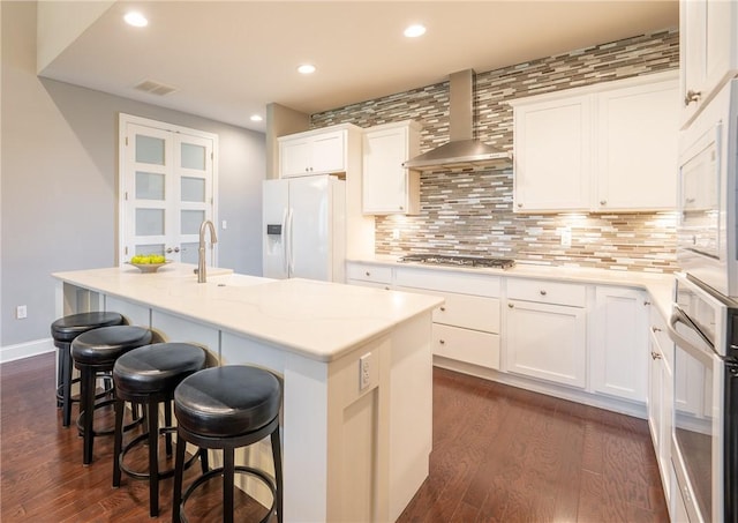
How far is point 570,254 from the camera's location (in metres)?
3.14

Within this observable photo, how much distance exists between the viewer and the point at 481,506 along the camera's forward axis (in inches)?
66.4

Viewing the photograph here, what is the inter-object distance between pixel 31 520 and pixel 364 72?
3.66m

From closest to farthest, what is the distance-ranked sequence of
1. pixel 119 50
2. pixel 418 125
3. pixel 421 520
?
pixel 421 520 < pixel 119 50 < pixel 418 125

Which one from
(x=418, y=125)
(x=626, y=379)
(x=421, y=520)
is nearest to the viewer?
(x=421, y=520)

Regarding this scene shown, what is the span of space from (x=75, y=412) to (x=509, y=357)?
3093mm

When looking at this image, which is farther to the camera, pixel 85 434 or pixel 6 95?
pixel 6 95

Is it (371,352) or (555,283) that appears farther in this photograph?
(555,283)

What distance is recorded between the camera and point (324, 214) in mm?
3729

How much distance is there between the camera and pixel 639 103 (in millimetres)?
2545

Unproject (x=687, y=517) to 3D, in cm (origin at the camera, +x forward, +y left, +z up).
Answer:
(111, -94, -75)

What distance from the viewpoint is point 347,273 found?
154 inches

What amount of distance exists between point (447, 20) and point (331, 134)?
5.44 feet

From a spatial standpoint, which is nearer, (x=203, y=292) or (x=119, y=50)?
(x=203, y=292)

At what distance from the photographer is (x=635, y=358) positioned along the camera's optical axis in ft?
7.97

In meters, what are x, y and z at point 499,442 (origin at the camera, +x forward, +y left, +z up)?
(2.19, -0.76, -1.05)

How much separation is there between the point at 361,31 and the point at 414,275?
195cm

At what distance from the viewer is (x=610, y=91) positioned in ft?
8.65

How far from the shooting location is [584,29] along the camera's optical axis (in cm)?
271

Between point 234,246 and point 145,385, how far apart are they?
412cm

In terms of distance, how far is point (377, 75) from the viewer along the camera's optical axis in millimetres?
3531

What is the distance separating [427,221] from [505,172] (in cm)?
91

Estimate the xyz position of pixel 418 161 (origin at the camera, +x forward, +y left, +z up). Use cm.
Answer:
(344, -45, 92)
